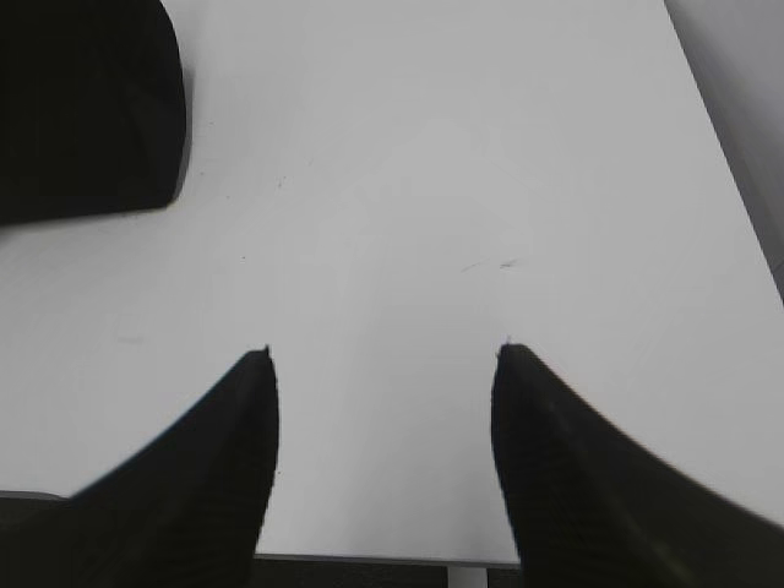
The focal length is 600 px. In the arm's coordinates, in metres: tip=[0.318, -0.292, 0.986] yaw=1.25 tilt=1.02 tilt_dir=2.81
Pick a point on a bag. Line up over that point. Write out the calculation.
Bag: pixel (86, 110)
Going straight down, the gripper lands at: (374, 565)
Error right in the image ~ -0.164 m
Error up in the image ~ 0.220 m
Image right, in the arm's axes = (cos(yaw), sin(yaw)) = (cos(1.25), sin(1.25)) = (0.315, 0.949)
Image up, in the arm's axes = (-sin(yaw), cos(yaw)) = (-0.949, 0.315)
Move = error right * image right + error up * image up = -0.164 * (0.315, 0.949) + 0.220 * (-0.949, 0.315) = (-0.260, -0.086) m
Target = tip + move = (0.318, -0.292) + (-0.260, -0.086) = (0.058, -0.378) m
Distance to move = sqrt((-0.260)**2 + (-0.086)**2) = 0.274 m
Lined up before moving (within 0.02 m)? 0.274 >= 0.02, so no
